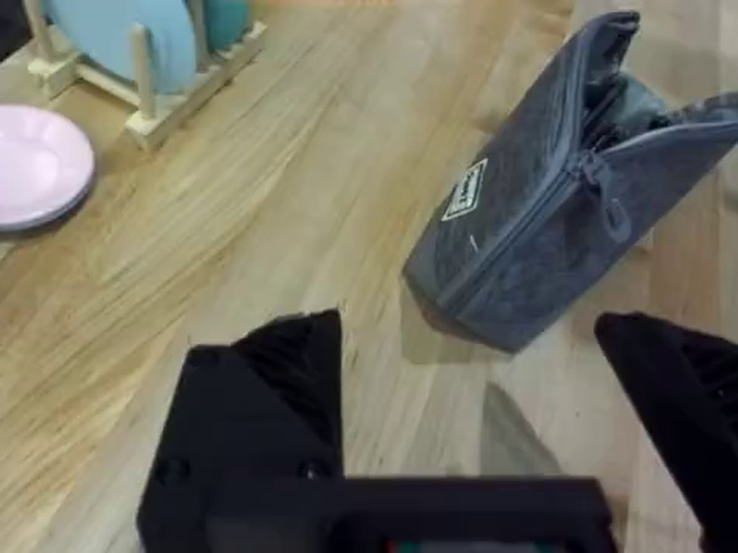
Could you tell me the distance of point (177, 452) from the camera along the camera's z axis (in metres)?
0.108

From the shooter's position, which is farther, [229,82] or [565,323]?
[229,82]

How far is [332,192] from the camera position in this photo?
32.8cm

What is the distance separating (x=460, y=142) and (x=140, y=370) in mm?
247

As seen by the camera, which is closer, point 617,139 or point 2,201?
point 2,201

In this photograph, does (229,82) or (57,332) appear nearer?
(57,332)

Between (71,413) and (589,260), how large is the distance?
24.8 centimetres

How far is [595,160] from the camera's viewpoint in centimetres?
24.5

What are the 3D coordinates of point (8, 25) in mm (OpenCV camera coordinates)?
(-988, -689, 1496)

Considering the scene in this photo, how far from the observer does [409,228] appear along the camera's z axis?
12.88 inches

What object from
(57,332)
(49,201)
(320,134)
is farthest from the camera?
(320,134)

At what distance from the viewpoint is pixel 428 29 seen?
43.7cm

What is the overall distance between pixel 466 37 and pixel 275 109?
181mm

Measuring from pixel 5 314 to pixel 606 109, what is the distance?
0.376m

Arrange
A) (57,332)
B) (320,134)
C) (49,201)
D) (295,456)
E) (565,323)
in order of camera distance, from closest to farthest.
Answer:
1. (295,456)
2. (57,332)
3. (49,201)
4. (565,323)
5. (320,134)

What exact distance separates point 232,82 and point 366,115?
0.291 feet

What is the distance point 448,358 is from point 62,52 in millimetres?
274

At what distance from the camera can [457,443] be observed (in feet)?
0.867

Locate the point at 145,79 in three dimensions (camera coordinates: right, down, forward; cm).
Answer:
(-11.5, -10.2, 28.4)

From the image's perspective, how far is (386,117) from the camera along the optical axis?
0.372 m

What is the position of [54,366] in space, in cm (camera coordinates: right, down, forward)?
(-13.7, 3.9, 23.8)

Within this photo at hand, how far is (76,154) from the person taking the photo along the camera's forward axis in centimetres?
28.3

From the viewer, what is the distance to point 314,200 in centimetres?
32.2
